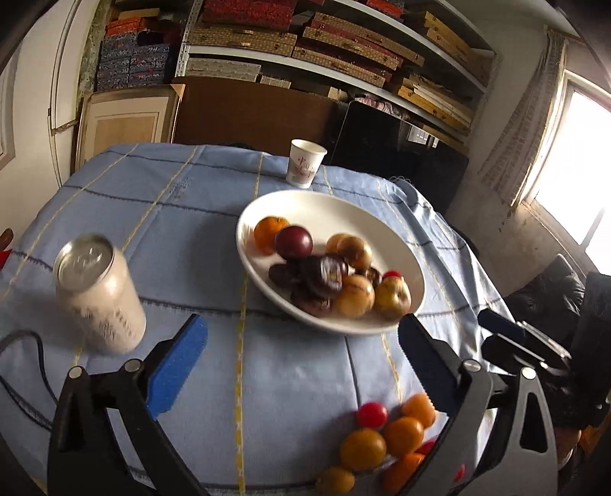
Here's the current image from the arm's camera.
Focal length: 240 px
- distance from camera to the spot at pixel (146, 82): 82 centimeters
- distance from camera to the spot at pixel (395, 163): 123 centimeters
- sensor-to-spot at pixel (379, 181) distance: 60 centimeters
